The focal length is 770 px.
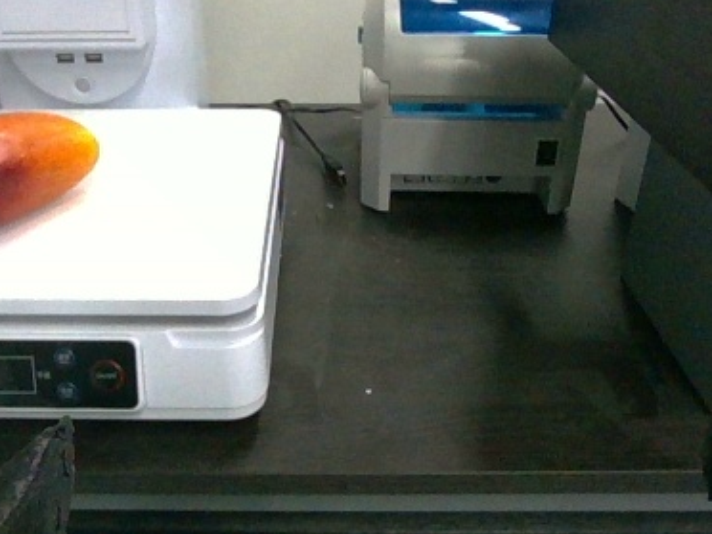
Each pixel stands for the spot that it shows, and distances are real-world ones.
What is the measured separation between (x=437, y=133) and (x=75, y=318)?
0.347 metres

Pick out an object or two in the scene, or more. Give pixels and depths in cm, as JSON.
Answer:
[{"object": "white-and-blue printer", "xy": [477, 87], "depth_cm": 59.6}]

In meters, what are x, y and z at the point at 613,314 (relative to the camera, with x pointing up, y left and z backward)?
(-0.032, -0.171, -0.524)

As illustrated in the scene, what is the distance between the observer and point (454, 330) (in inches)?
19.90

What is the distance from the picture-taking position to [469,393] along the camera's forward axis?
0.449 meters

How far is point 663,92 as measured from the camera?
1.172 ft

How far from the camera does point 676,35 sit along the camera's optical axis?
0.341 metres

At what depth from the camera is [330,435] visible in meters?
0.414

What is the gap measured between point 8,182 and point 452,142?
0.348 metres

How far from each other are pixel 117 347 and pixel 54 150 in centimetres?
12.5

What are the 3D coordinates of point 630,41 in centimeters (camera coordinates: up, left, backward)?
(11.4, -13.8, -39.7)

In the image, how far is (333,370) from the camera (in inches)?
18.21

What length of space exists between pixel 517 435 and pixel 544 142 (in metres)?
0.282

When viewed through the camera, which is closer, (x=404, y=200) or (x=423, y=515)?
(x=423, y=515)

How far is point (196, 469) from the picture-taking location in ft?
1.262

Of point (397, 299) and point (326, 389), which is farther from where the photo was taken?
point (397, 299)

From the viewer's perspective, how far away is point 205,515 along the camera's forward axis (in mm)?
391

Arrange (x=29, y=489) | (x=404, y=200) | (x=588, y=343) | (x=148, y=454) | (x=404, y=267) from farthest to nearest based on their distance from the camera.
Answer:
1. (x=404, y=200)
2. (x=404, y=267)
3. (x=588, y=343)
4. (x=148, y=454)
5. (x=29, y=489)
